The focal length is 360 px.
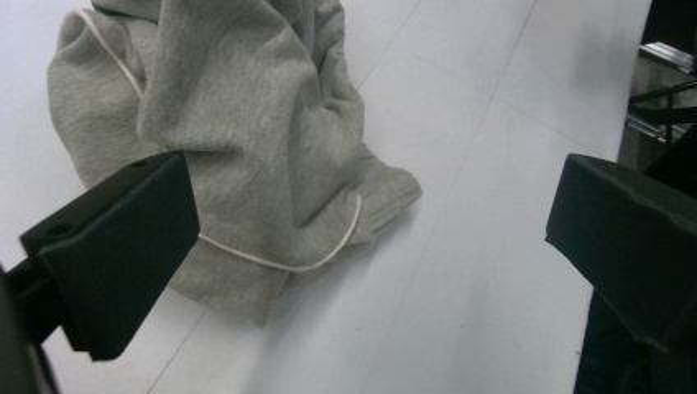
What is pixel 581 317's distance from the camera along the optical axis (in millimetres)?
219

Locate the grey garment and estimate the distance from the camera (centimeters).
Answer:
(247, 140), 12.8 centimeters

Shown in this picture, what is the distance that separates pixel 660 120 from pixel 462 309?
130.9cm

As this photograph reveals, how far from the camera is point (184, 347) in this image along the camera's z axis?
181mm

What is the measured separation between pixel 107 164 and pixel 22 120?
107 mm

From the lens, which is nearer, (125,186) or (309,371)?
(125,186)

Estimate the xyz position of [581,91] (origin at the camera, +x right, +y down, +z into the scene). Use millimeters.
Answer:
(198, -90, 301)

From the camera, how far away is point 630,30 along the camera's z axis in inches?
13.48

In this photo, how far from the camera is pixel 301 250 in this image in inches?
6.29

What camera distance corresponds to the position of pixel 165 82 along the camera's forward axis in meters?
0.126

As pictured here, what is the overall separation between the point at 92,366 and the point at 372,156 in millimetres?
186

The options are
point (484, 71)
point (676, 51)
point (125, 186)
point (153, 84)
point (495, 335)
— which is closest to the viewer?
point (125, 186)

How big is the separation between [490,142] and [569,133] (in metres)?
0.072

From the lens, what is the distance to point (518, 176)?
0.836 ft

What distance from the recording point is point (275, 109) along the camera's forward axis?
0.448 feet

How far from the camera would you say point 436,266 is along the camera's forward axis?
8.56 inches

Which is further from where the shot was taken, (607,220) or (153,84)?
(153,84)

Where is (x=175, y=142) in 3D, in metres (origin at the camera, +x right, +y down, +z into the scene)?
(-0.063, -0.020, 0.130)
